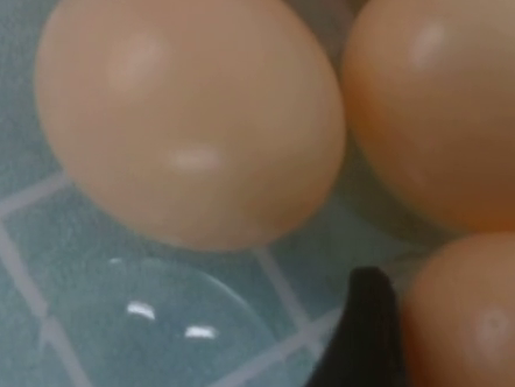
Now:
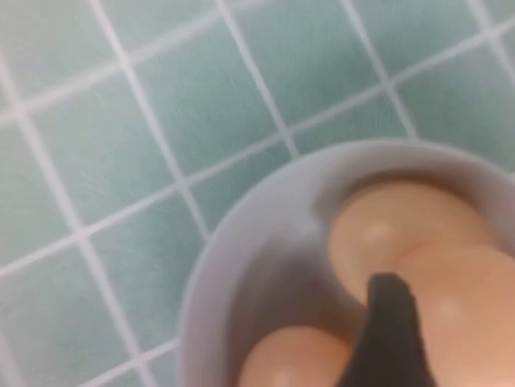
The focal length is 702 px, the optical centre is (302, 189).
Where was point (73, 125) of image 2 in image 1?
out of view
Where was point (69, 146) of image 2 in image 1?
out of view
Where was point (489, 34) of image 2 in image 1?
out of view
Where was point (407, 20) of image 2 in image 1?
out of view
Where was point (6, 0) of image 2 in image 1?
out of view
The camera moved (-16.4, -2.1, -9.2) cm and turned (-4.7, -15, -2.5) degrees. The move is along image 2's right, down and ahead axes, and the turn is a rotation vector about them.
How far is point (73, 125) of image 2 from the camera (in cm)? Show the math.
Same point in image 1: out of view, so can't triangulate
Estimated depth: about 24.2 cm
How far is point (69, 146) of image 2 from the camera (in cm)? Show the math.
Same point in image 1: out of view, so can't triangulate
Estimated depth: about 24.2 cm
